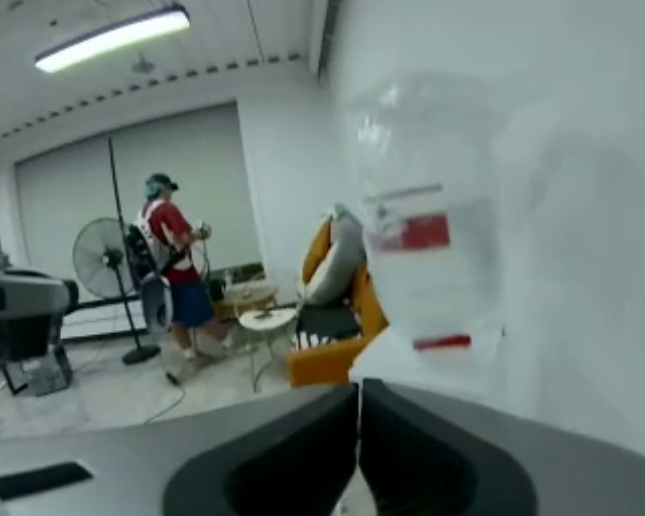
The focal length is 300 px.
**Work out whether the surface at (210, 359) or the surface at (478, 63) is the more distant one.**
The surface at (210, 359)

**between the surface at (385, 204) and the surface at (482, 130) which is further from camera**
The surface at (385, 204)

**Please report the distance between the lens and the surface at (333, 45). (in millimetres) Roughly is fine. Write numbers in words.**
Two thousand four hundred forty-two millimetres

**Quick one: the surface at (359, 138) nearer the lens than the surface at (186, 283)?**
Yep

